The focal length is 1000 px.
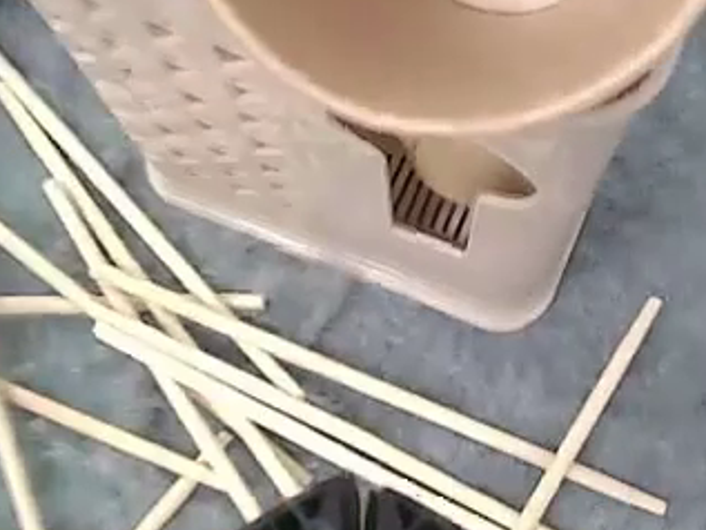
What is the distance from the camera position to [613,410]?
12.32 inches

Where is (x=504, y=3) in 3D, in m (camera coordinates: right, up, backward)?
(0.030, 0.051, -0.201)

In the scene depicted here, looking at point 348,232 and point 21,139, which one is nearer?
point 348,232

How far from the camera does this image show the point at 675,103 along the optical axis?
1.139ft

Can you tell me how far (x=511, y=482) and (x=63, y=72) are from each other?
0.208 meters

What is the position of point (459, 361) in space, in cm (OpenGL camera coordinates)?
(3.4, -3.1, -32.1)

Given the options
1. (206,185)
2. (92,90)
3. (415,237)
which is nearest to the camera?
(415,237)

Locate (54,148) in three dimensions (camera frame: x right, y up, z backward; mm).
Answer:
(-100, 39, -356)

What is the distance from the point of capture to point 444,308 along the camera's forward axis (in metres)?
0.324

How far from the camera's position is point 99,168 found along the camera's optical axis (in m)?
0.349

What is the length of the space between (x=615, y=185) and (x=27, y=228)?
19.7 centimetres

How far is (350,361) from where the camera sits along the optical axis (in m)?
0.324

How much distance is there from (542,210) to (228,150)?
0.092 meters

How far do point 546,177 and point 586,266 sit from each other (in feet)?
0.415

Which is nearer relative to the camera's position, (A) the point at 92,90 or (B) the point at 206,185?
(B) the point at 206,185

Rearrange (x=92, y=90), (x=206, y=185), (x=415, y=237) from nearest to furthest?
(x=415, y=237), (x=206, y=185), (x=92, y=90)

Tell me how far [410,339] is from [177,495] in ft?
0.289

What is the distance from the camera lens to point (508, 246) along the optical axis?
0.257m

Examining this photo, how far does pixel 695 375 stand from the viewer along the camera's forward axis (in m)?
0.314

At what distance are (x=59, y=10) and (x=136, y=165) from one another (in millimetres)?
120

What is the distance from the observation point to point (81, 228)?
0.342 metres

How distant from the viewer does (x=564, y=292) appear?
327mm
